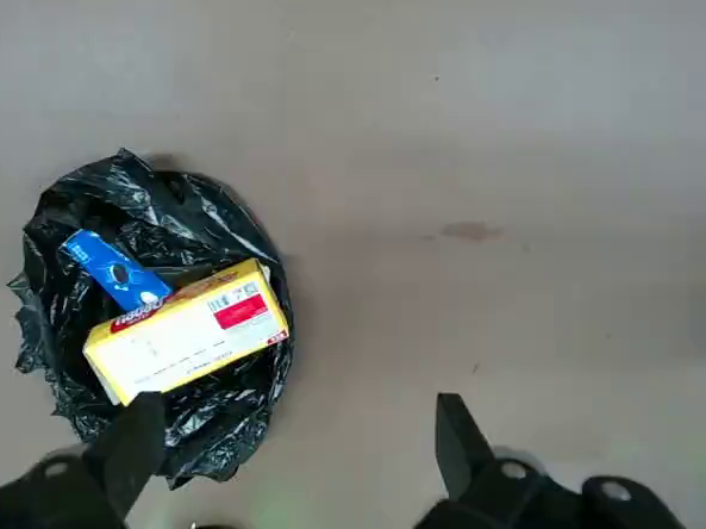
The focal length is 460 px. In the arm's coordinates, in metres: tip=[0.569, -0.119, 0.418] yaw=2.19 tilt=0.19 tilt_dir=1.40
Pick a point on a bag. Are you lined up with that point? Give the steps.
Bag: pixel (69, 231)
Where the gripper would land: (278, 202)
Gap right in the image ≈ -0.226 m
Gap up in the image ≈ -0.017 m
Image right, in the arm's axes = (cos(yaw), sin(yaw)) = (cos(2.19), sin(2.19)) = (-0.580, 0.814)
Image up, in the arm's axes = (-sin(yaw), cos(yaw)) = (-0.814, -0.580)
Move = gap right × image right + gap up × image up = -0.226 × (-0.580, 0.814) + (-0.017) × (-0.814, -0.580) = (0.145, -0.174) m
Goal = tip + move = (0.569, -0.119) + (0.145, -0.174) = (0.714, -0.293) m
Distance to move = √(0.145² + (-0.174)²) = 0.226 m
Lined up (within 0.02 m)? 0.226 ≥ 0.02, so no
